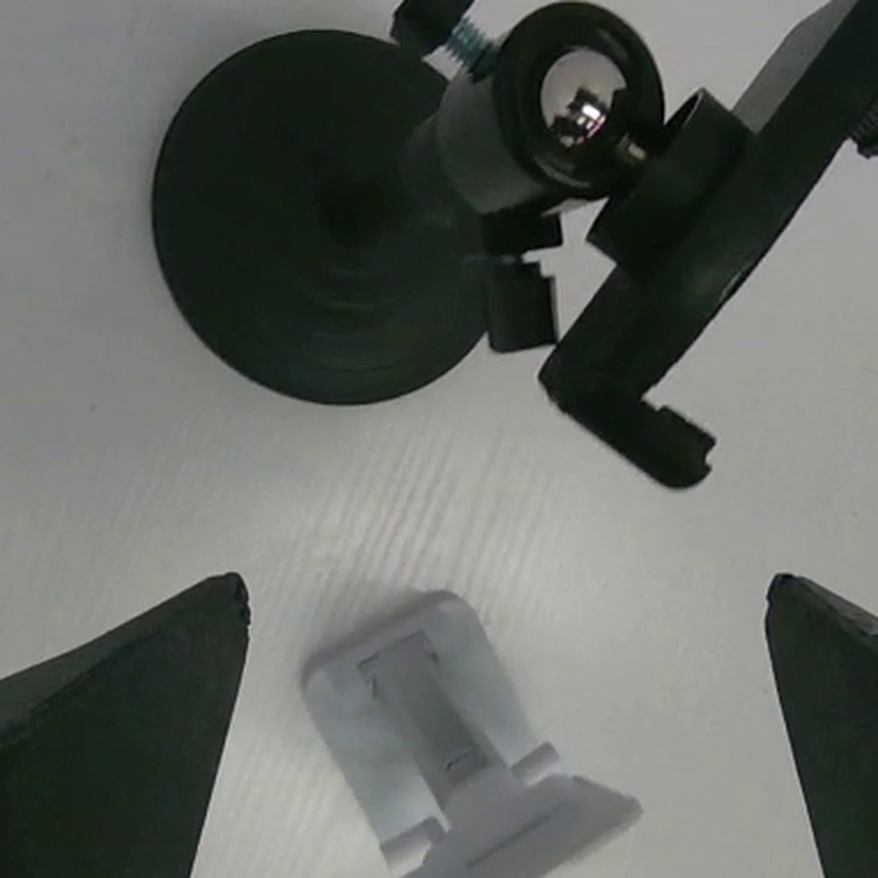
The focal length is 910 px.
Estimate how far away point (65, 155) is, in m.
0.254
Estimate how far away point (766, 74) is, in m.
0.132
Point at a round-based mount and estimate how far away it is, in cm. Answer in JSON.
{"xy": [334, 316], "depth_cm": 28.2}
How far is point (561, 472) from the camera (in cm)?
32.8
